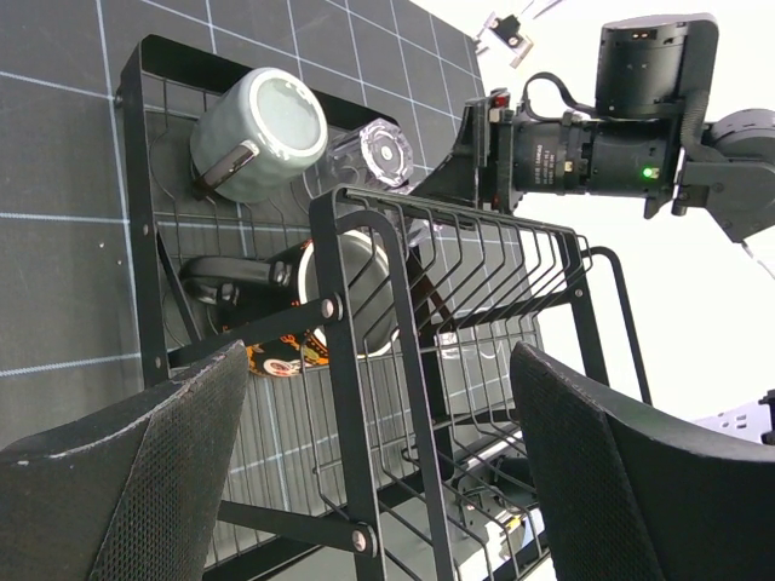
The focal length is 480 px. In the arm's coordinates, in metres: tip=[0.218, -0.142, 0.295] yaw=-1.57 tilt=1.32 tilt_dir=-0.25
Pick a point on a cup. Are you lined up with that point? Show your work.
Cup: at (264, 132)
Going straight down, the gripper lands at: (105, 411)
Error right in the image ~ 0.042 m
Error up in the image ~ 0.199 m
Image right, in the arm's axes = (cos(yaw), sin(yaw)) = (cos(-1.57), sin(-1.57)) = (0.001, -1.000)
Image up, in the arm's axes = (-sin(yaw), cos(yaw)) = (1.000, 0.001)
Move = error right * image right + error up * image up = 0.042 * (0.001, -1.000) + 0.199 * (1.000, 0.001) = (0.199, -0.042) m
Target = tip + move = (0.218, -0.142) + (0.199, -0.042) = (0.417, -0.184) m
Distance to move = sqrt(0.199**2 + (-0.042)**2) = 0.203 m
Lined up (within 0.02 m)? 0.203 >= 0.02, so no
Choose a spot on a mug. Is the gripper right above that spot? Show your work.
Mug: at (248, 289)
Going straight down, the gripper lands at: (105, 411)
Error right in the image ~ 0.060 m
Error up in the image ~ 0.087 m
Image right, in the arm's axes = (cos(yaw), sin(yaw)) = (cos(-1.57), sin(-1.57)) = (0.001, -1.000)
Image up, in the arm's axes = (-sin(yaw), cos(yaw)) = (1.000, 0.001)
Move = error right * image right + error up * image up = 0.060 * (0.001, -1.000) + 0.087 * (1.000, 0.001) = (0.087, -0.060) m
Target = tip + move = (0.218, -0.142) + (0.087, -0.060) = (0.305, -0.202) m
Distance to move = sqrt(0.087**2 + (-0.060)**2) = 0.106 m
Lined up (within 0.02 m)? 0.106 >= 0.02, so no
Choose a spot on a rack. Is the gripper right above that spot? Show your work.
Rack: at (305, 493)
Going straight down, the gripper lands at: (105, 411)
Error right in the image ~ 0.182 m
Error up in the image ~ -0.062 m
Image right, in the arm's axes = (cos(yaw), sin(yaw)) = (cos(-1.57), sin(-1.57)) = (0.001, -1.000)
Image up, in the arm's axes = (-sin(yaw), cos(yaw)) = (1.000, 0.001)
Move = error right * image right + error up * image up = 0.182 * (0.001, -1.000) + (-0.062) * (1.000, 0.001) = (-0.062, -0.182) m
Target = tip + move = (0.218, -0.142) + (-0.062, -0.182) = (0.156, -0.324) m
Distance to move = sqrt((-0.062)**2 + (-0.182)**2) = 0.192 m
Lined up (within 0.02 m)? 0.192 >= 0.02, so no
